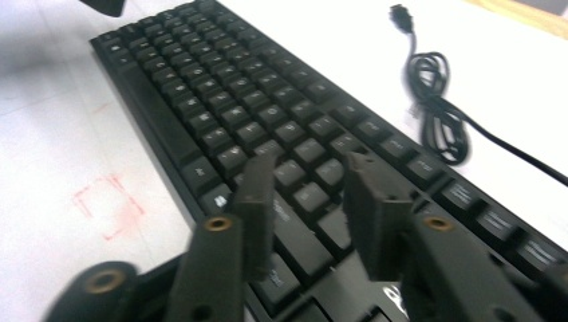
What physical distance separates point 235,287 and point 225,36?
0.236 meters

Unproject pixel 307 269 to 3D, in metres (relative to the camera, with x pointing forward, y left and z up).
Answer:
(0.127, -0.010, -0.047)

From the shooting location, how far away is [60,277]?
0.147m

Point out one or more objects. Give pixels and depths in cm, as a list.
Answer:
- coil [434, 99]: 20.3 cm
- keys [220, 87]: 20.6 cm

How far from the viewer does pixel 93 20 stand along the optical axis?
31.5 centimetres

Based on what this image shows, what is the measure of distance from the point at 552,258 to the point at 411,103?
13.0cm

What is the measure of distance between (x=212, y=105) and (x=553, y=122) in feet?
0.794

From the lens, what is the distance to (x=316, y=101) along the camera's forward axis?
0.195m

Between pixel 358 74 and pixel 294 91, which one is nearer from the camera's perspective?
pixel 294 91

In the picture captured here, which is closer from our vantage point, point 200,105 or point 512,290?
point 512,290

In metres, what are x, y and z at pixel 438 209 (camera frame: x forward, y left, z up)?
(0.142, -0.076, -0.024)

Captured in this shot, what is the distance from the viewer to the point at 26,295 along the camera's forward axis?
14.2 centimetres

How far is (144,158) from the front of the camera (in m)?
0.194

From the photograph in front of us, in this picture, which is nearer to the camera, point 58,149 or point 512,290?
point 512,290

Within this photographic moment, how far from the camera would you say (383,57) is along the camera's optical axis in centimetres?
25.9

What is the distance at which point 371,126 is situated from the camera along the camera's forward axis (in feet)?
0.573

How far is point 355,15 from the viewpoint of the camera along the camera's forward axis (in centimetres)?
30.6

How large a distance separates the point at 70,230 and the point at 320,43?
9.53 inches
